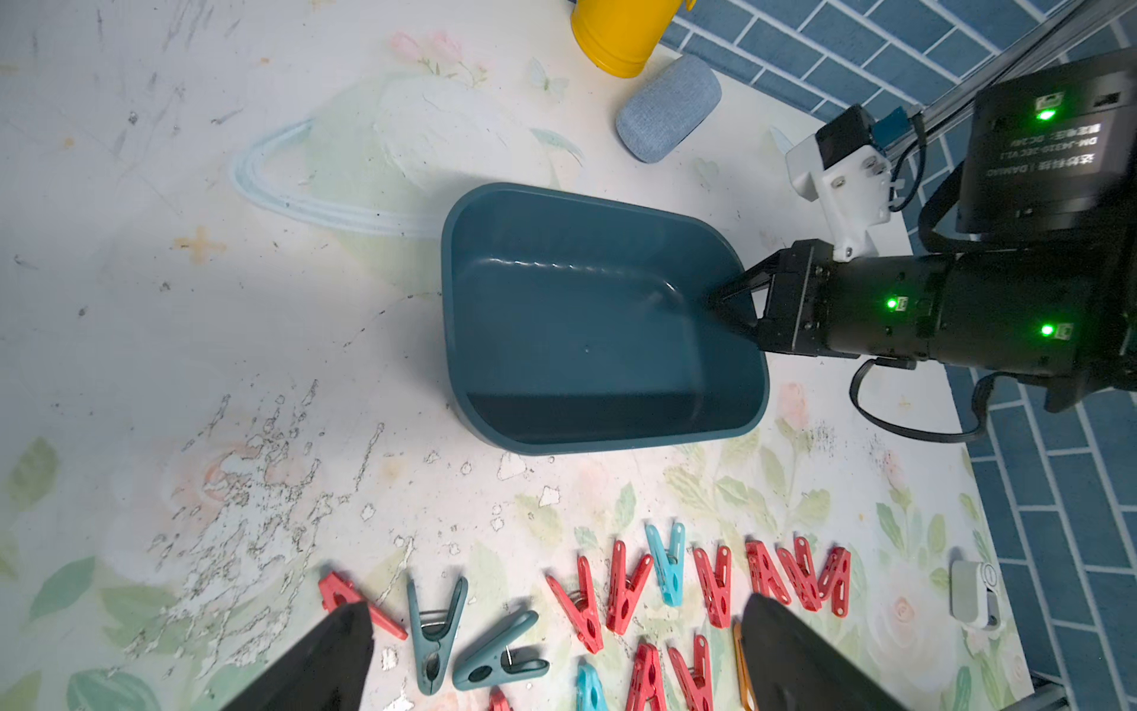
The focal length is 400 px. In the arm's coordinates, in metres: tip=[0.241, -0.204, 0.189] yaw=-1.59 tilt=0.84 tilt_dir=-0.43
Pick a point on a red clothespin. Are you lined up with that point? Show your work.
Red clothespin: pixel (337, 591)
Spot straight below the gripper: (438, 541)
Gap right in the picture: about -0.054 m
Gap up in the picture: about -0.021 m
Picture right, in the arm's axes = (cos(yaw), sin(yaw)) = (cos(-1.59), sin(-1.59)) = (-0.019, -1.000)
Picture up, in the arm's axes = (-sin(yaw), cos(yaw)) = (1.000, -0.019)
Move = gap right * picture right + gap up * picture up = -0.054 * (-0.019, -1.000) + (-0.021) * (1.000, -0.019) = (-0.020, 0.054) m
Goal = tip + move = (0.241, -0.204) + (-0.020, 0.054) = (0.221, -0.150) m
Length of the move = sqrt((-0.020)^2 + 0.054^2) = 0.058 m
Lined up (within 0.02 m)? 0.058 >= 0.02, so no
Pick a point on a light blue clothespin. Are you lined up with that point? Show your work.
Light blue clothespin: pixel (669, 559)
Spot straight below the gripper: (438, 541)
Gap right in the picture: about 0.174 m
Gap up in the picture: about -0.017 m
Picture right, in the arm's axes = (cos(yaw), sin(yaw)) = (cos(-1.59), sin(-1.59)) = (-0.019, -1.000)
Picture up, in the arm's axes = (-sin(yaw), cos(yaw)) = (1.000, -0.019)
Move = gap right * picture right + gap up * picture up = 0.174 * (-0.019, -1.000) + (-0.017) * (1.000, -0.019) = (-0.020, -0.174) m
Goal = tip + move = (0.241, -0.204) + (-0.020, -0.174) = (0.221, -0.378) m
Length of the move = sqrt((-0.020)^2 + (-0.174)^2) = 0.175 m
Lined up (within 0.02 m)? 0.175 >= 0.02, so no
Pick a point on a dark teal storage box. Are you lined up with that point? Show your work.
Dark teal storage box: pixel (594, 359)
Spot straight below the gripper: (438, 541)
Gap right in the picture: about 0.113 m
Gap up in the picture: about 0.127 m
Picture right, in the arm's axes = (cos(yaw), sin(yaw)) = (cos(-1.59), sin(-1.59)) = (-0.019, -1.000)
Picture up, in the arm's axes = (-sin(yaw), cos(yaw)) = (1.000, -0.019)
Move = gap right * picture right + gap up * picture up = 0.113 * (-0.019, -1.000) + 0.127 * (1.000, -0.019) = (0.125, -0.115) m
Goal = tip + move = (0.241, -0.204) + (0.125, -0.115) = (0.366, -0.319) m
Length of the move = sqrt(0.125^2 + (-0.115)^2) = 0.170 m
Lined up (within 0.02 m)? 0.170 >= 0.02, so no
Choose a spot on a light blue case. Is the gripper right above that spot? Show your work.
Light blue case: pixel (669, 107)
Spot straight below the gripper: (438, 541)
Gap right in the picture: about 0.183 m
Gap up in the picture: about 0.369 m
Picture right, in the arm's axes = (cos(yaw), sin(yaw)) = (cos(-1.59), sin(-1.59)) = (-0.019, -1.000)
Picture up, in the arm's axes = (-sin(yaw), cos(yaw)) = (1.000, -0.019)
Move = gap right * picture right + gap up * picture up = 0.183 * (-0.019, -1.000) + 0.369 * (1.000, -0.019) = (0.366, -0.190) m
Goal = tip + move = (0.241, -0.204) + (0.366, -0.190) = (0.607, -0.394) m
Length of the move = sqrt(0.366^2 + (-0.190)^2) = 0.412 m
Lined up (within 0.02 m)? 0.412 >= 0.02, so no
